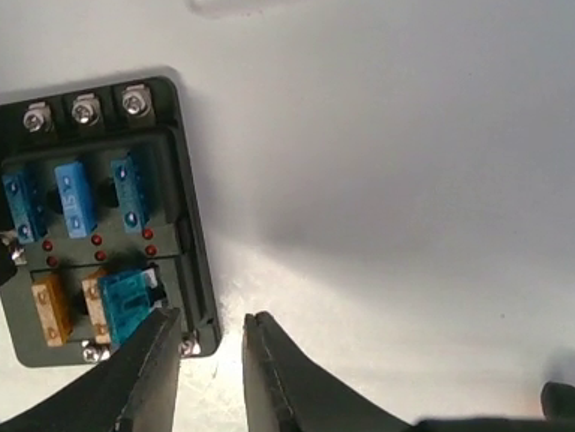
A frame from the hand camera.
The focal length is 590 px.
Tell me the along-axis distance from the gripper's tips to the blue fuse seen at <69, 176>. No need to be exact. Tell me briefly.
3 cm or so.
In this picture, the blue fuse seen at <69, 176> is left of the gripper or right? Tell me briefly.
Left.
